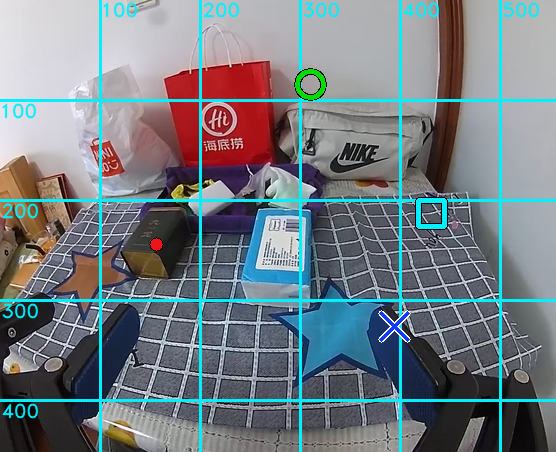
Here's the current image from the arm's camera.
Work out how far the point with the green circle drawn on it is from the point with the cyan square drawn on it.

Straight line: 17.0 inches.

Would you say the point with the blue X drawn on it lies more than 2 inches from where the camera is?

yes

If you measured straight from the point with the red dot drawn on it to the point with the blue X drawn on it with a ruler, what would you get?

Around 15.0 inches.

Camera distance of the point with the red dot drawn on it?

15.5 inches or so.

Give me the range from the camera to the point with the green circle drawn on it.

The depth is 25.3 inches.

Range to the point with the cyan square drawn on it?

Roughly 20.6 inches.

